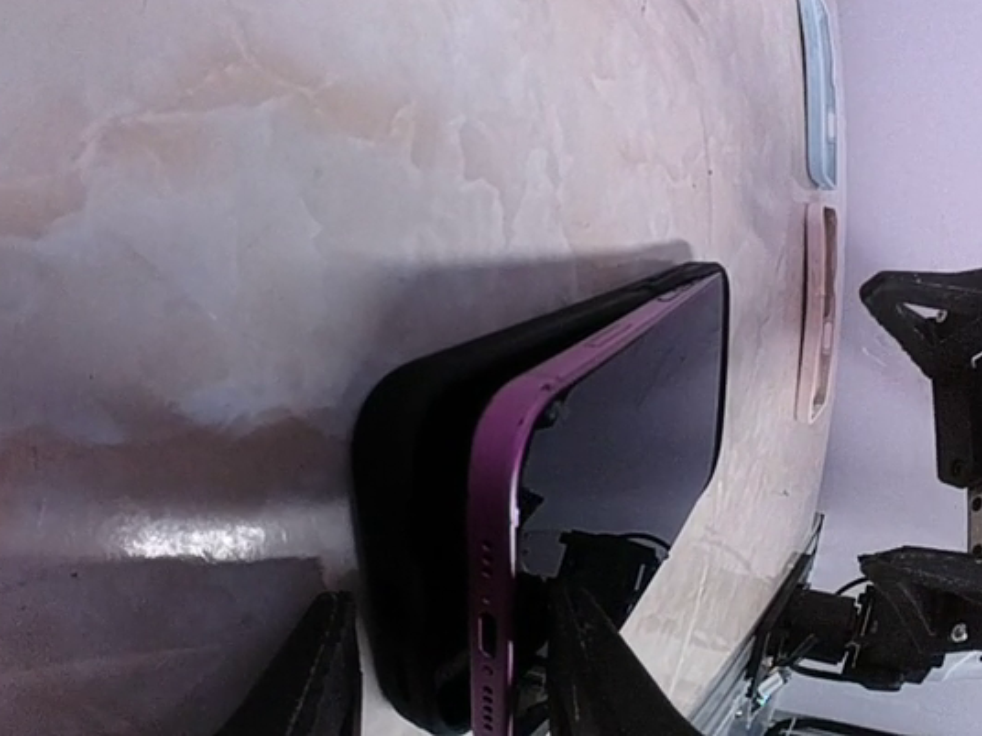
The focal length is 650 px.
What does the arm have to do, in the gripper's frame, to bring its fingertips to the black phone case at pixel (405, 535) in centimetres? 0.7 cm to the left / 1.7 cm up / 0.3 cm forward
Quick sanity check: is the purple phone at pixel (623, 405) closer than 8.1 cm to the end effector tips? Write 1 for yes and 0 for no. 1
